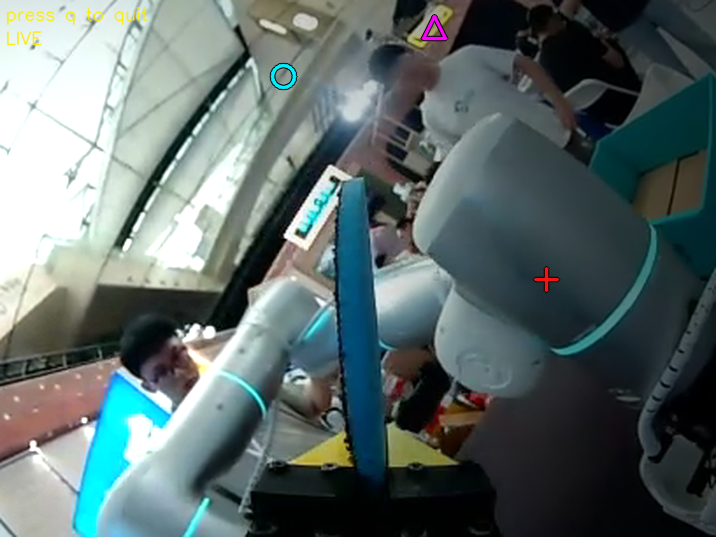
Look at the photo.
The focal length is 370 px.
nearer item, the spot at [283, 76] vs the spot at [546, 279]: The spot at [546, 279]
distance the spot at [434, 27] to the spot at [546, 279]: 676cm
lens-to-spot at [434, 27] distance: 532cm
